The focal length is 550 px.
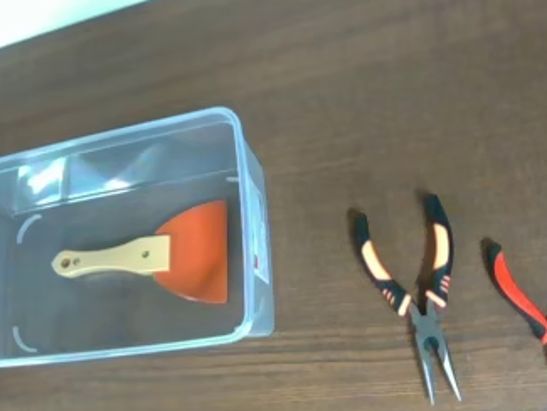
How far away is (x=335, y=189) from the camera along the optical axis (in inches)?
19.59

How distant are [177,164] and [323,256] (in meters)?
0.162

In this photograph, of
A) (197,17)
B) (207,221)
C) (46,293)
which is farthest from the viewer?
(197,17)

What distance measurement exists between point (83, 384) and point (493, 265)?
1.266ft

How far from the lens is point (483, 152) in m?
0.471

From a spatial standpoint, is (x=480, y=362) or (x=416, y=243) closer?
(x=480, y=362)

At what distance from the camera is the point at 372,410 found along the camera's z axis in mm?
432

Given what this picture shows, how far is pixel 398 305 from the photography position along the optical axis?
0.440 metres

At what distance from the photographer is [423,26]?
522mm

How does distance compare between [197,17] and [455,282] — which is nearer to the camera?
[455,282]

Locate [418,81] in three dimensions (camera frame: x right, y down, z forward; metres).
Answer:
(0.131, -0.111, 0.506)

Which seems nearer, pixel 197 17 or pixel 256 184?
pixel 256 184

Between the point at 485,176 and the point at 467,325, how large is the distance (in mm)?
126

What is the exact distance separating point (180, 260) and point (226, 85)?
0.618ft

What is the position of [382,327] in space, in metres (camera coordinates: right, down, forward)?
(0.090, 0.101, 0.449)

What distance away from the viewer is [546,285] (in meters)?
0.426

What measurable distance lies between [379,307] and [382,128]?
161 mm

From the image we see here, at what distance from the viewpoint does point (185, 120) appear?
1.459 feet

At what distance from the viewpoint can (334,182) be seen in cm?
50.0

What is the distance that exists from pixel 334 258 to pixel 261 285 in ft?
0.261

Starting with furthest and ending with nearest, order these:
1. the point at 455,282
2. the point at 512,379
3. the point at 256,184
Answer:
the point at 256,184, the point at 455,282, the point at 512,379

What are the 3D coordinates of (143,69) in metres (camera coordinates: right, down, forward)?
(-0.142, -0.147, 0.601)

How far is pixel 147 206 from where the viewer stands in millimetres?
546
